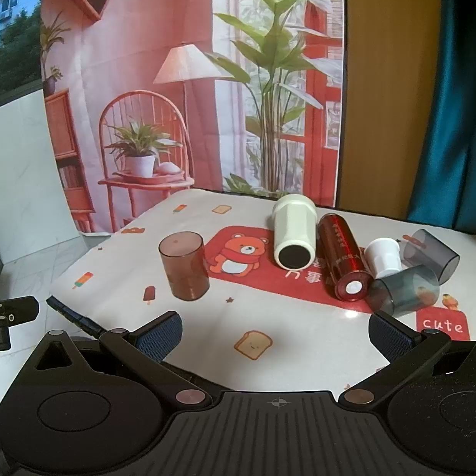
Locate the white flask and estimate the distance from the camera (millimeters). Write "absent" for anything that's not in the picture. column 292, row 231, 461 mm
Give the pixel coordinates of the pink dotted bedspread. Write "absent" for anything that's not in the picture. absent
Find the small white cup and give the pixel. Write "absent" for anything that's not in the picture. column 383, row 258
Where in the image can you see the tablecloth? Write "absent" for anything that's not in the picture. column 289, row 357
